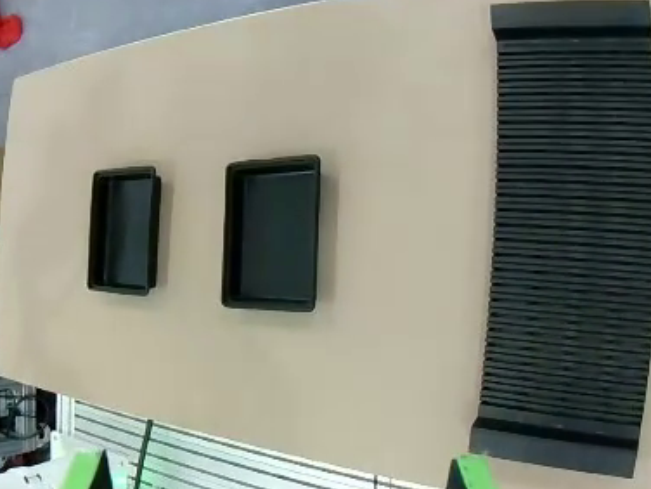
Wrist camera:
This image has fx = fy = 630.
distance from camera to the spot at column 298, row 377? A rough figure will do.
=> Around 77 cm.
distance from camera to the spot at column 208, row 52? A rough figure will do.
=> Around 87 cm.
distance from camera to the spot at column 412, row 212? A rough figure will do.
=> Around 71 cm.
